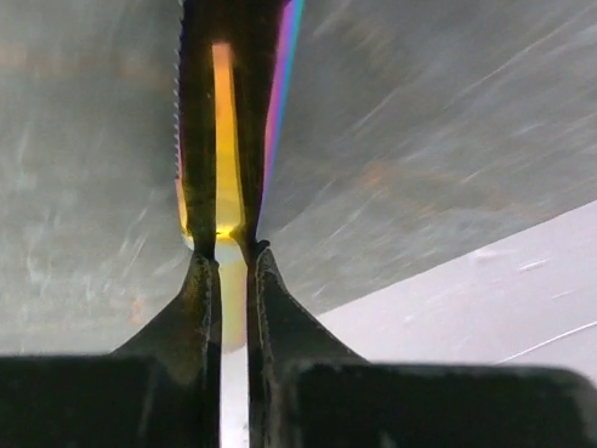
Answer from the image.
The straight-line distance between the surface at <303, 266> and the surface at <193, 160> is 0.086 m.
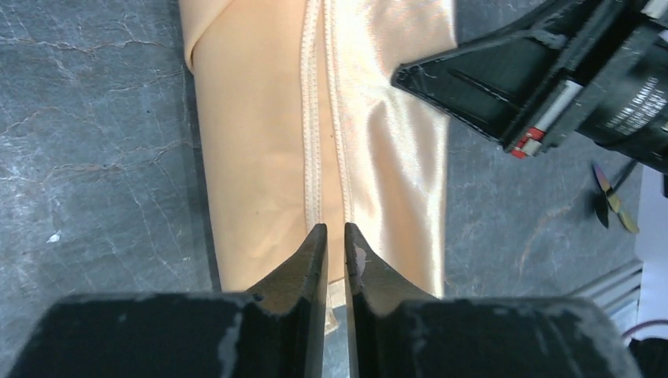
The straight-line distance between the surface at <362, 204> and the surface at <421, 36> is 0.114 m.
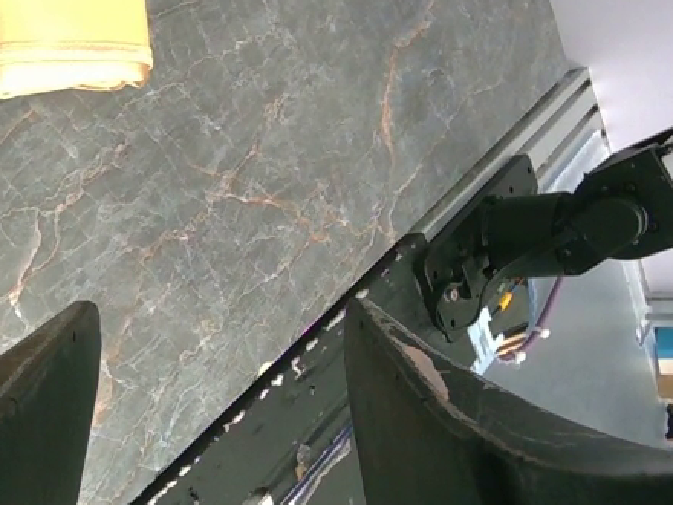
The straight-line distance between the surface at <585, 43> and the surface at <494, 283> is 0.351 m.
